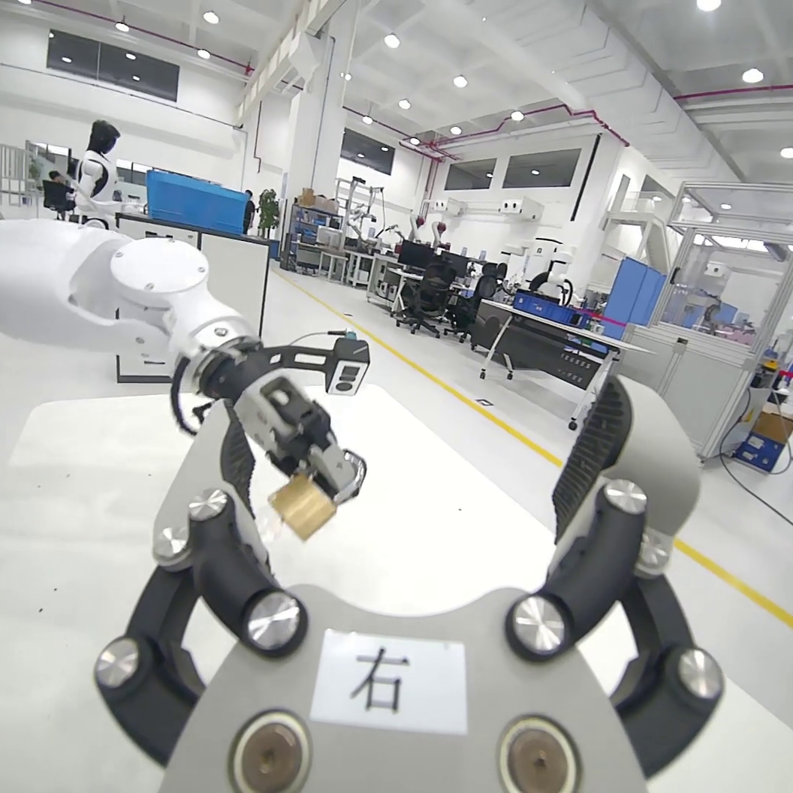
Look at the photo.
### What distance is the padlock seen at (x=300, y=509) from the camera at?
0.273 m

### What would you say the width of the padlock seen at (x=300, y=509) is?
0.045 m

